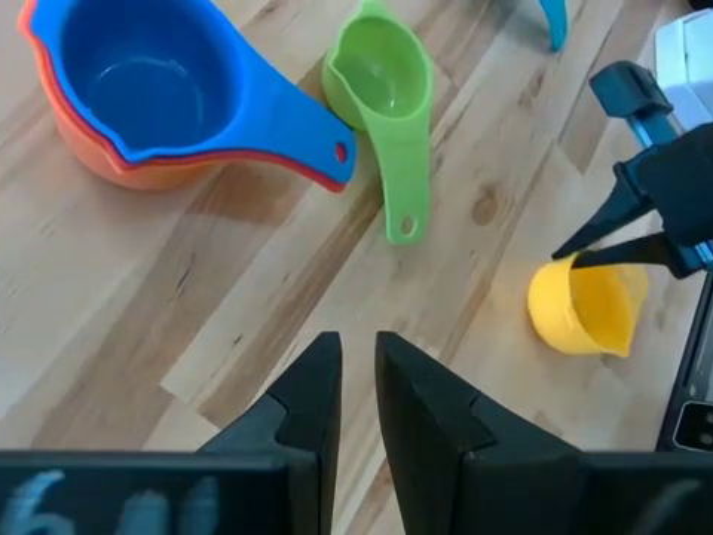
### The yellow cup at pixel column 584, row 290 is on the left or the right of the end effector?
To bring the tool in line with the yellow cup at pixel column 584, row 290, nudge it right.

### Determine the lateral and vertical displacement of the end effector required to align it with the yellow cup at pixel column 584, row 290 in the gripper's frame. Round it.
To center the yellow cup at pixel column 584, row 290 on the tool axis, the gripper moves 7 in to the right and 3 in down.

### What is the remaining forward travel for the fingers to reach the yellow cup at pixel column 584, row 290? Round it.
In the gripper's forward direction, the gap from the tips to the yellow cup at pixel column 584, row 290 measures 9 in.

